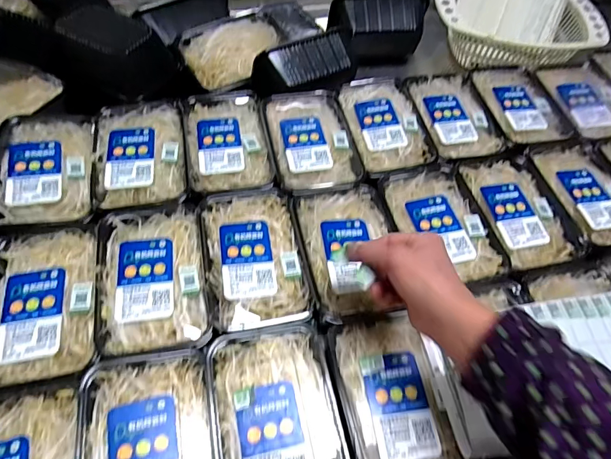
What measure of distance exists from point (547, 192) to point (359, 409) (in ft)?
1.296

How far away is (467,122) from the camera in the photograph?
615 mm

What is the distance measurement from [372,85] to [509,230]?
0.310 metres

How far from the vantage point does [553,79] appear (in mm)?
682

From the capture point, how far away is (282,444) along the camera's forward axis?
0.377 meters

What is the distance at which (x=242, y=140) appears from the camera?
0.566 meters

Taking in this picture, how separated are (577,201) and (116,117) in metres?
0.649

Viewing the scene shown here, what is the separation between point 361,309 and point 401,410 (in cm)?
10.9

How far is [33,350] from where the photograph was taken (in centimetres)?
40.5

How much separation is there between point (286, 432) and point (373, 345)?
12.7 centimetres

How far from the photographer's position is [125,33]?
574 millimetres

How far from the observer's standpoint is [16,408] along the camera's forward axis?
38.7cm

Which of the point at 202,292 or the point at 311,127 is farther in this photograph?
the point at 311,127

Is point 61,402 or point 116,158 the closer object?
point 61,402

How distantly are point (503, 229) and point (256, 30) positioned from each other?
1.663ft

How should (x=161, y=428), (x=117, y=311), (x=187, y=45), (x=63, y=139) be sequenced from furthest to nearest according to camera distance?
(x=187, y=45) → (x=63, y=139) → (x=117, y=311) → (x=161, y=428)

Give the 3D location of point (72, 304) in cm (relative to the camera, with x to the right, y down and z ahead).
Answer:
(-25.4, 8.1, 43.7)

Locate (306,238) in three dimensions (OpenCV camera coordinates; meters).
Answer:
(0.001, 0.011, 0.501)

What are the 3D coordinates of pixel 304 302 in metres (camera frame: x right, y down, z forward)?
(-0.002, 0.085, 0.468)

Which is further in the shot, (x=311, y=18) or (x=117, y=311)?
(x=311, y=18)

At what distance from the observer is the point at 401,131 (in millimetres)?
592

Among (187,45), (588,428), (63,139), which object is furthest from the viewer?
(187,45)

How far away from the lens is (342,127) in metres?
0.591
